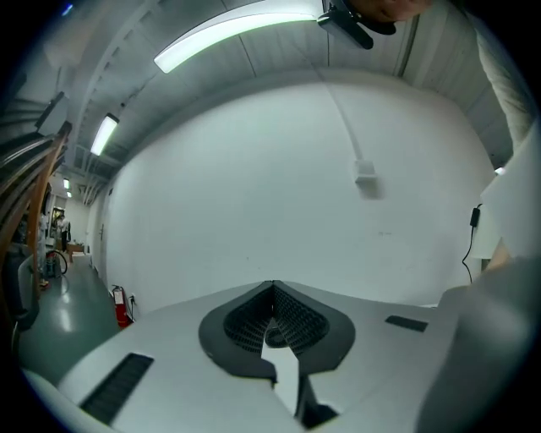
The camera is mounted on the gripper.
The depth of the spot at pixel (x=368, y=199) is 45.7 centimeters.
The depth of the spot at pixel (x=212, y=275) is 55.9 centimeters.
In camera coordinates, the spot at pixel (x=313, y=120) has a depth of 59.2 centimeters.
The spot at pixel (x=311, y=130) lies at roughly 58.2 centimeters from the camera.
